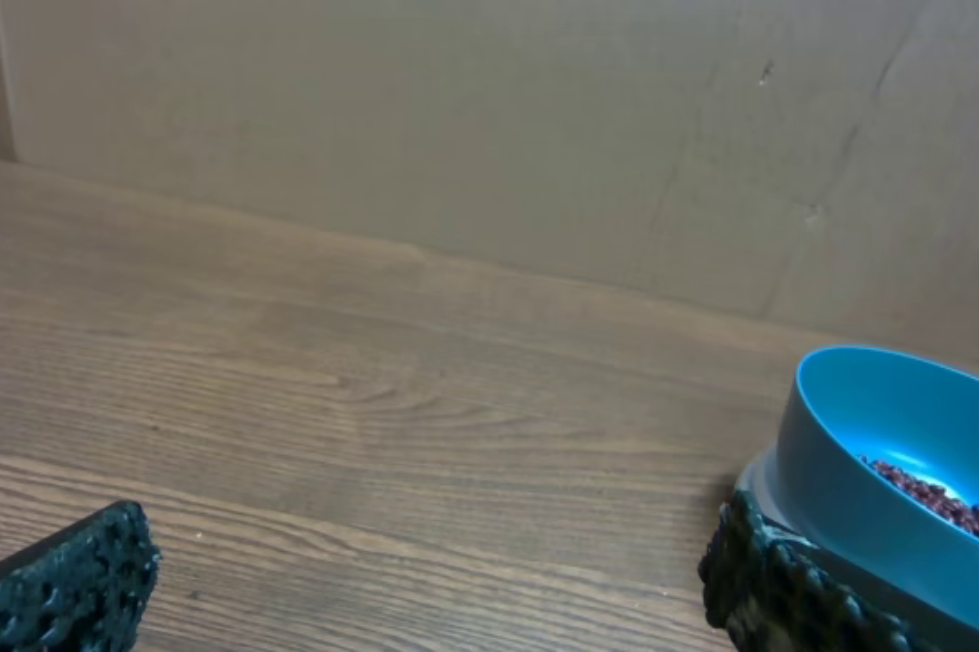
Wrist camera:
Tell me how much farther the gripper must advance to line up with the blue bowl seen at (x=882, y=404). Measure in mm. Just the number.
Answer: 228
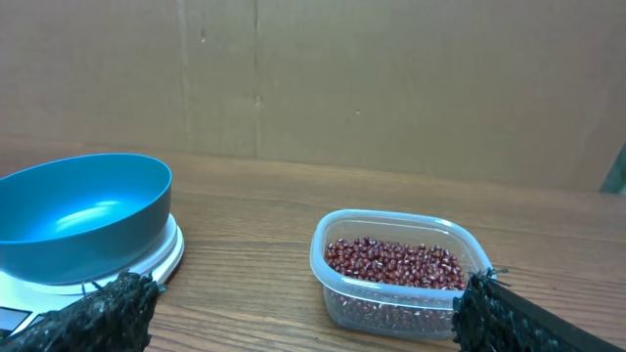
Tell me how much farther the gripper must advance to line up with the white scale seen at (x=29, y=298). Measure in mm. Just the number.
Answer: 136
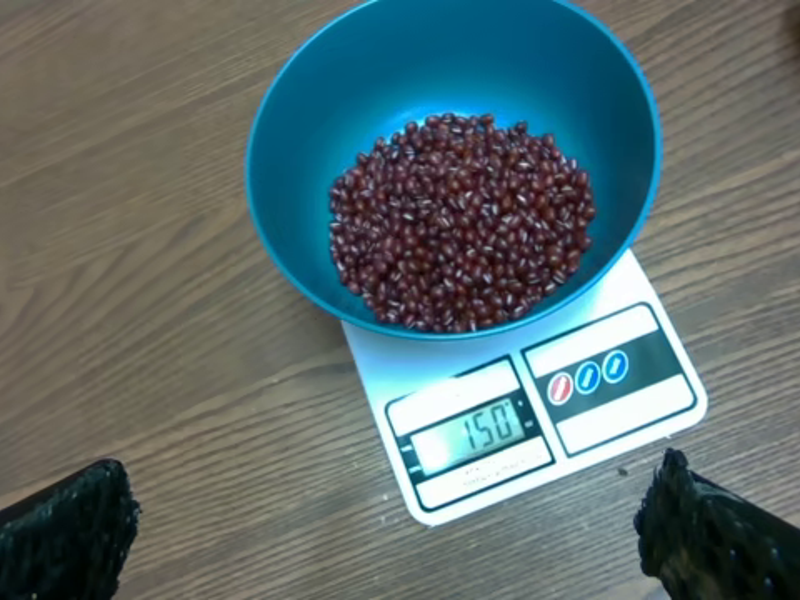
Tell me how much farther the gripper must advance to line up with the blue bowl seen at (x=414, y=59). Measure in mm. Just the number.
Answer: 230
